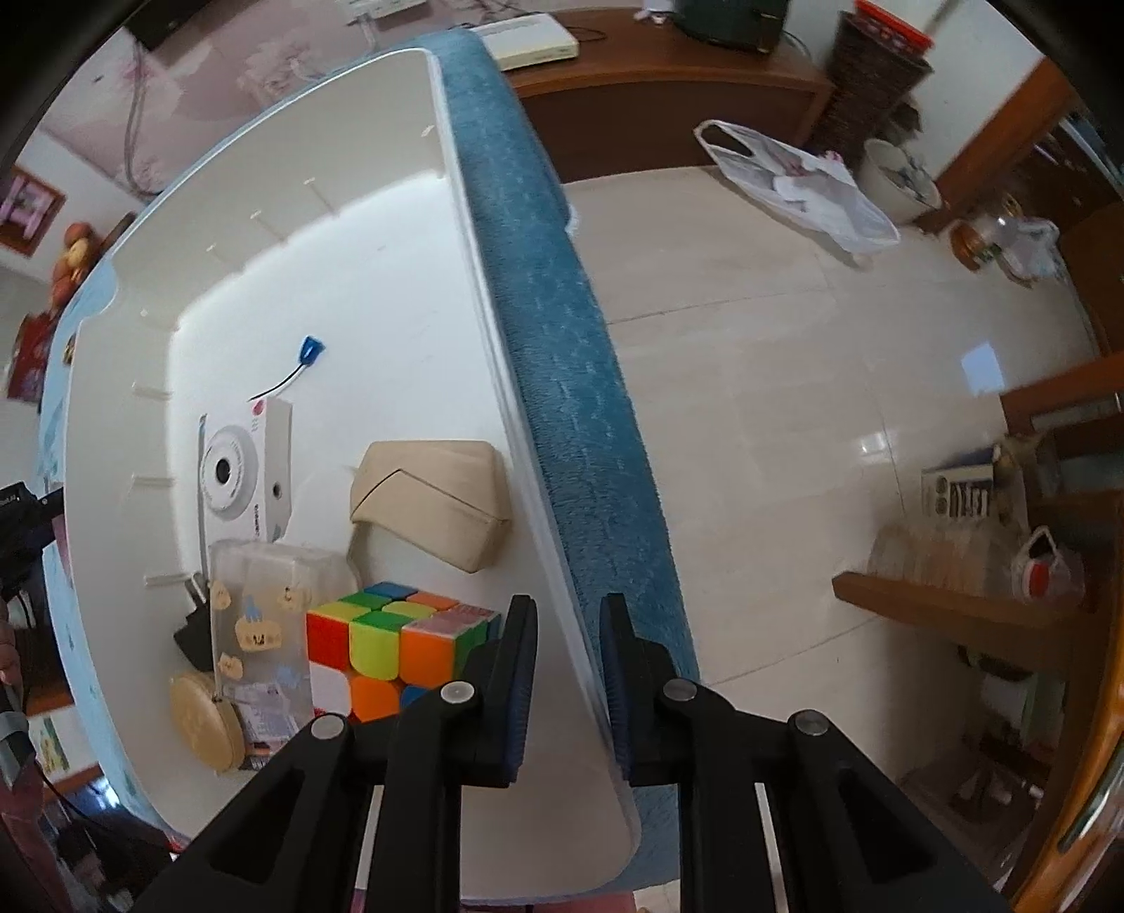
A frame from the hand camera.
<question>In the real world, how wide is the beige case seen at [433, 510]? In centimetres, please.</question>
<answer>Something like 4.2 centimetres.</answer>
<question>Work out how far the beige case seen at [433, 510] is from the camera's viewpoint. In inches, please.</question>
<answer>Estimated at 5.9 inches.</answer>
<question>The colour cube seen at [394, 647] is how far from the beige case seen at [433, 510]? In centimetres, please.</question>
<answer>~5.2 centimetres</answer>
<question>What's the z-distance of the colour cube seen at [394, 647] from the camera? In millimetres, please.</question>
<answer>It's 118 millimetres away.</answer>
